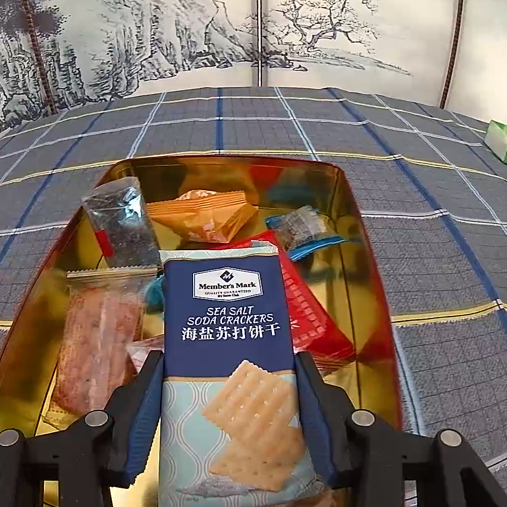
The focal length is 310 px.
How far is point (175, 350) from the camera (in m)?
0.110
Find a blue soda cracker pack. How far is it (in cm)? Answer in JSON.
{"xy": [233, 450], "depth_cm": 9.2}
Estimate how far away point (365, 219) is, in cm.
24.5
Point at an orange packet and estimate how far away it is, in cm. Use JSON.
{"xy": [202, 215], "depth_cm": 20.5}
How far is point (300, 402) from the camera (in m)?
0.100
